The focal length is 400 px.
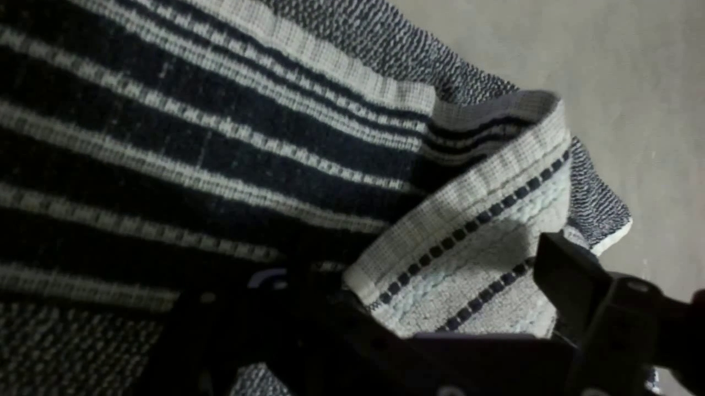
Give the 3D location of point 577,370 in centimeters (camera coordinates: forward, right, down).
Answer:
(7.4, 4.1, 3.1)

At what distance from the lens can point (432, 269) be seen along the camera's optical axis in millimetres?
161

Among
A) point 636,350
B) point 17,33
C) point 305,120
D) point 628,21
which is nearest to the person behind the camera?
point 636,350

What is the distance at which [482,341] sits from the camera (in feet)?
0.310

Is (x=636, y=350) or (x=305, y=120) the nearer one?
(x=636, y=350)

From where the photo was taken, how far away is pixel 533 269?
0.165 m

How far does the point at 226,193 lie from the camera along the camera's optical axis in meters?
0.138

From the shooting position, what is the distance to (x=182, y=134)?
13.0 centimetres

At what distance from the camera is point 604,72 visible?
1.109ft

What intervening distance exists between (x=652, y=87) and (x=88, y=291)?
489 millimetres

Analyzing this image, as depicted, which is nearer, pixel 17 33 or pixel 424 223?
pixel 17 33

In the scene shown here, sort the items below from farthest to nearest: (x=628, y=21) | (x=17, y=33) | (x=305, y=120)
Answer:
(x=628, y=21) → (x=305, y=120) → (x=17, y=33)

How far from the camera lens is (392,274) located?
0.519 ft

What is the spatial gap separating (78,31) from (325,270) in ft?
0.359

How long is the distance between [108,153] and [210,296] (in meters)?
0.054

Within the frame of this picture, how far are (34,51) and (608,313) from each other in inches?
6.37

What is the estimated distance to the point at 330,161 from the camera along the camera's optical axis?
15.8cm

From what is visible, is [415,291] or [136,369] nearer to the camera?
[136,369]

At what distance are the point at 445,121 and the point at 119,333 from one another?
151 millimetres

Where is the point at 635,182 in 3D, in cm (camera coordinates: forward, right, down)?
(37.1, 25.9, -1.6)

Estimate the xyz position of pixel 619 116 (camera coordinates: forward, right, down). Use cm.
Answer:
(35.4, 23.3, -7.4)

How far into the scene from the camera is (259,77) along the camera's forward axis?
14.3 cm

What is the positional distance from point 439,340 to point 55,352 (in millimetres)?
107
